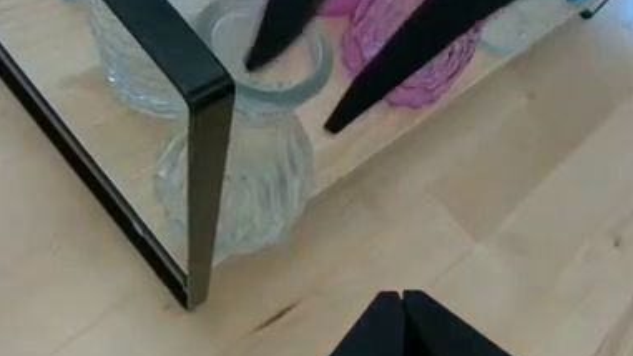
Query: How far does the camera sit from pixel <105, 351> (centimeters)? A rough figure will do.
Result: 25
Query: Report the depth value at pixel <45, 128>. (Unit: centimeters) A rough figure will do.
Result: 28
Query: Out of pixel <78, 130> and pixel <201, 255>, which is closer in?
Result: pixel <201, 255>
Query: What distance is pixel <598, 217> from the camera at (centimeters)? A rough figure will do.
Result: 35
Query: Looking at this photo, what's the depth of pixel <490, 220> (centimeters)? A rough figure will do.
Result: 33
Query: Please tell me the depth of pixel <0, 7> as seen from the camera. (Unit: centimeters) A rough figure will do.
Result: 26
